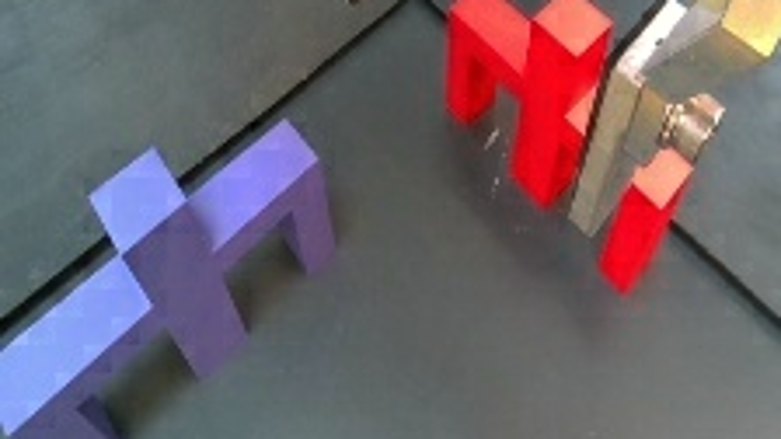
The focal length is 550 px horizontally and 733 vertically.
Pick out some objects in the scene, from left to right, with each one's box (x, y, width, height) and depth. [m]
purple block: [91, 150, 157, 226]; 0.225 m
purple block: [192, 122, 143, 150]; 0.276 m
red block: [600, 150, 94, 143]; 0.273 m

